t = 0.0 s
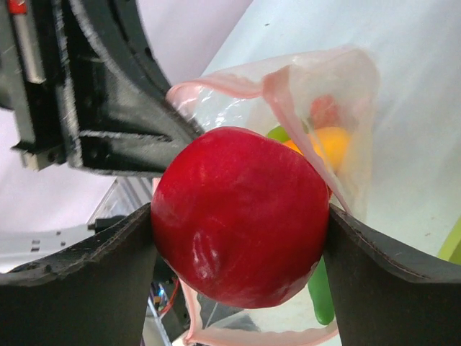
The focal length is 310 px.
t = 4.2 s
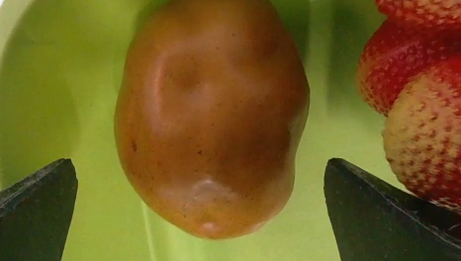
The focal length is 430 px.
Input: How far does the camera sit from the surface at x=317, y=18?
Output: 6.0 inches.
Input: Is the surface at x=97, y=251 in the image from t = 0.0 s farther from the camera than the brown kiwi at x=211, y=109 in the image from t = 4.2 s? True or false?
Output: False.
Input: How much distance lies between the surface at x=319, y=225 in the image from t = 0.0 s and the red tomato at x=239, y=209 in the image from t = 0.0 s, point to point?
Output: 1.3 inches.
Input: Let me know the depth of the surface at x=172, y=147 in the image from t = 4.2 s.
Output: 5.1 inches.
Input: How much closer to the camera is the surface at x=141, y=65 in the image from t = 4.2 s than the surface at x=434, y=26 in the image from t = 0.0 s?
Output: 9.3 inches.
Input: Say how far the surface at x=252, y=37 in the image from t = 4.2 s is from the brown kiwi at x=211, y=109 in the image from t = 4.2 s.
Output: 1.0 inches.
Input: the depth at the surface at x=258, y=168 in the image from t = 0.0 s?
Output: 4.3 inches.
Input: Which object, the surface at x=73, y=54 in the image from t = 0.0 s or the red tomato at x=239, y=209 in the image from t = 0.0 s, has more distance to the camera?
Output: The surface at x=73, y=54 in the image from t = 0.0 s.
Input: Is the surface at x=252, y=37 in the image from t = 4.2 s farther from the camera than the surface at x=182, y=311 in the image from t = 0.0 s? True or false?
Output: False.
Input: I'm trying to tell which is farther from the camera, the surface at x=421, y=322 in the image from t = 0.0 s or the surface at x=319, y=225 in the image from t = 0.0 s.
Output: The surface at x=319, y=225 in the image from t = 0.0 s.
